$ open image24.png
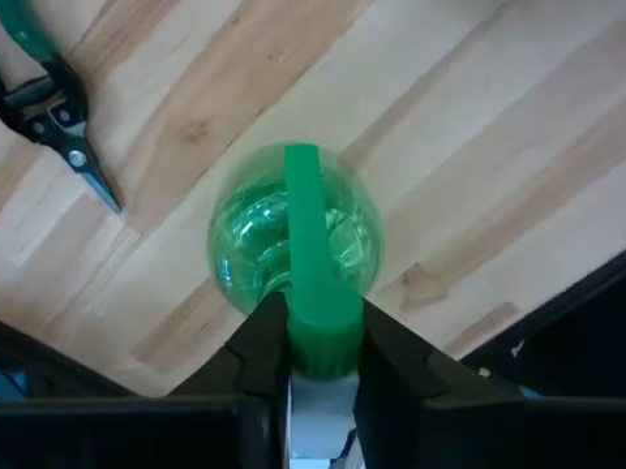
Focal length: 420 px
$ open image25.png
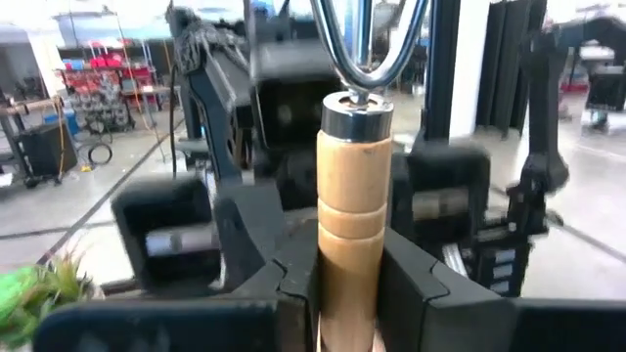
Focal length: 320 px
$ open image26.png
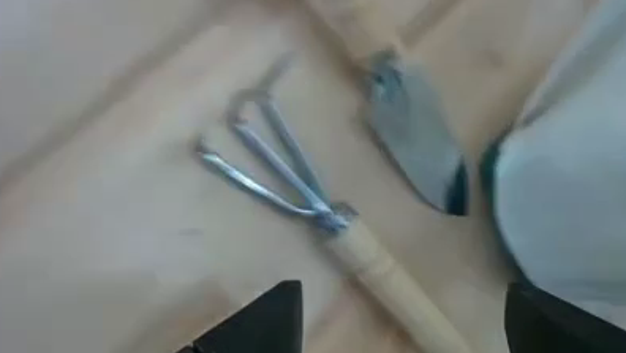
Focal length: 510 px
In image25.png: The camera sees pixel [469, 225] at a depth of 17.7 cm.
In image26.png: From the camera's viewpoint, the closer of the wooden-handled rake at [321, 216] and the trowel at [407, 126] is the wooden-handled rake.
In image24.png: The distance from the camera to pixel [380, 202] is 25.3 cm.
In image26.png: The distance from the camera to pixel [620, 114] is 17.4 cm.
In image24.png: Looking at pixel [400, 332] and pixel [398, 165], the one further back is pixel [398, 165].
